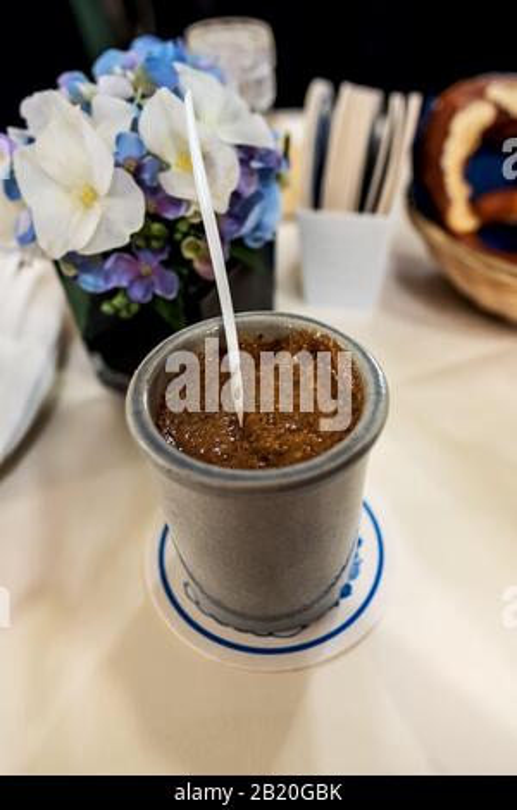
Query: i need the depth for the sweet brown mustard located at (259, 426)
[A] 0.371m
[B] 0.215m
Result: [A]
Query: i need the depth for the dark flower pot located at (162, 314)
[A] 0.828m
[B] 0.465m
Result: [B]
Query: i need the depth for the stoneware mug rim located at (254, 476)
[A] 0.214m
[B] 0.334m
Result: [B]
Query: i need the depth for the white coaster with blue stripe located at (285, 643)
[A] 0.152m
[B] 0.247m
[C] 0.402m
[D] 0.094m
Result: [C]
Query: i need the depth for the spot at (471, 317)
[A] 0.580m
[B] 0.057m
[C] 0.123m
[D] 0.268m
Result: [A]
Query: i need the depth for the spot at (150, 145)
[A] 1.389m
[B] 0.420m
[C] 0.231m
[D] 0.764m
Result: [B]
